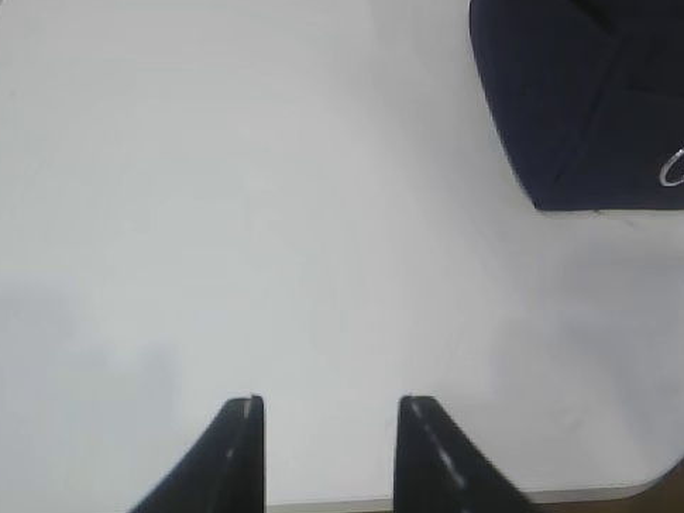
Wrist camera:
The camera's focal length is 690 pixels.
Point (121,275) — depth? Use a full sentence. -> Point (121,275) has a depth from the camera of 14.7 inches.
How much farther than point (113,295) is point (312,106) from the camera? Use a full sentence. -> Behind point (113,295), at a greater camera distance, sits point (312,106), by 4.5 inches.
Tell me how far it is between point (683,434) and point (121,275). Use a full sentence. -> Between point (683,434) and point (121,275), the distance is 11.6 inches.
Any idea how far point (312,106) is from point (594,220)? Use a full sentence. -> The 3D distance between point (312,106) and point (594,220) comes to 7.8 inches.
